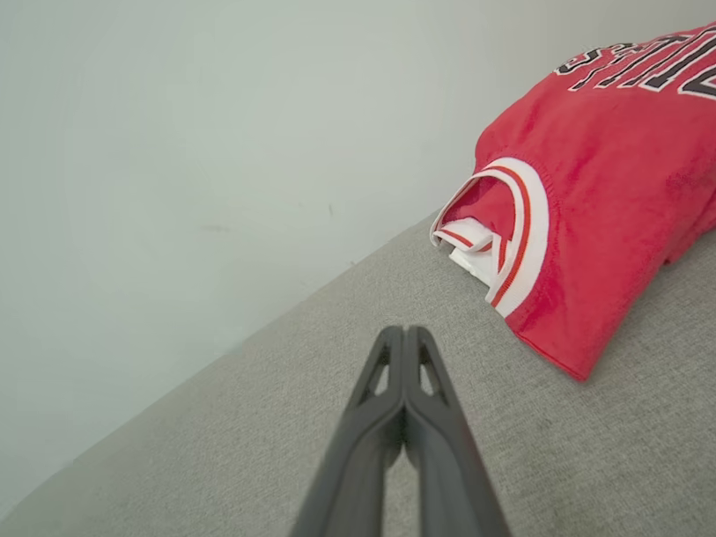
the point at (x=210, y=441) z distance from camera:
33.8cm
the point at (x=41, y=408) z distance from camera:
87.5cm
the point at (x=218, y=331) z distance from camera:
80.8cm
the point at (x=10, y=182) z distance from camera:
65.8cm
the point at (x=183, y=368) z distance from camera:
84.3cm
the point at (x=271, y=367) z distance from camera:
36.2cm
